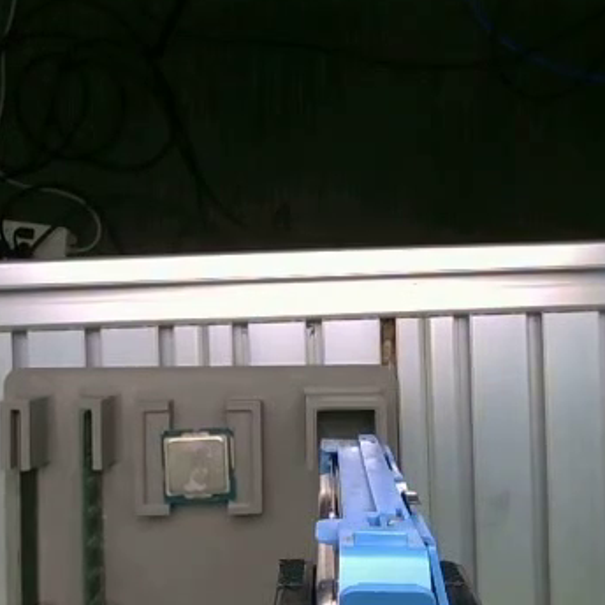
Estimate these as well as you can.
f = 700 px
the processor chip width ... 3 cm.
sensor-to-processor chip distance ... 35 cm.
